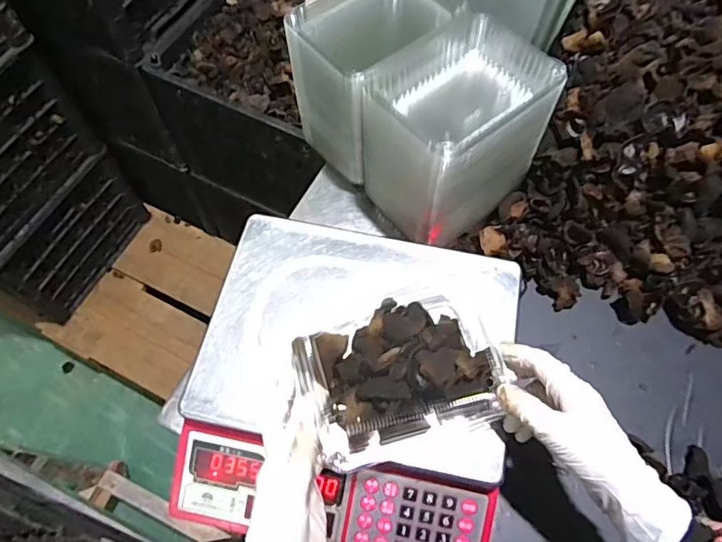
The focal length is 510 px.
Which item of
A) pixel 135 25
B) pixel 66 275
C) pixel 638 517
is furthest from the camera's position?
pixel 66 275

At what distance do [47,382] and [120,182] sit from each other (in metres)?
0.563

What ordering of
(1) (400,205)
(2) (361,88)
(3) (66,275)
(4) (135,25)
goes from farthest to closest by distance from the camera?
(3) (66,275)
(4) (135,25)
(1) (400,205)
(2) (361,88)

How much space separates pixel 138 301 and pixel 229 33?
709 millimetres

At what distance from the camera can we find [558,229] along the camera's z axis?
629 millimetres

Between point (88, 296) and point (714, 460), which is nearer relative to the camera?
point (714, 460)

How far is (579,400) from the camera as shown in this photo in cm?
40.1

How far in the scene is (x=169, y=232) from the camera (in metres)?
1.371

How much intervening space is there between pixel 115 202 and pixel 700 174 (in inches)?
47.32

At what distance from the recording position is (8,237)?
3.333 ft

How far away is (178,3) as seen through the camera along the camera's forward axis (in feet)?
2.961

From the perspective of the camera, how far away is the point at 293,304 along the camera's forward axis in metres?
0.511

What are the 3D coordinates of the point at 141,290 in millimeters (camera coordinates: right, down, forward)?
(-562, 50, 1315)

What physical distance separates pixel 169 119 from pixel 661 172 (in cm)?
83.2

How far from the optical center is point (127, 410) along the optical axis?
4.366 ft

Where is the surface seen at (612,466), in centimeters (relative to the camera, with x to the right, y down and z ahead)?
(18.2, 14.2, 37.2)

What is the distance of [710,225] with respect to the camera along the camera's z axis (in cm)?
57.4

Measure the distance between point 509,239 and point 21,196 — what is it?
927mm

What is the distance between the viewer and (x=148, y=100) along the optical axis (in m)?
0.946

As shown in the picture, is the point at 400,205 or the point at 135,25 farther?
the point at 135,25

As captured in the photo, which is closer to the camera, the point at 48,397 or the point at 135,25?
the point at 135,25

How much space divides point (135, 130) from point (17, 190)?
24.8cm

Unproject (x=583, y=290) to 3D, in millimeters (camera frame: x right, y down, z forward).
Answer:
(276, 24, 637)
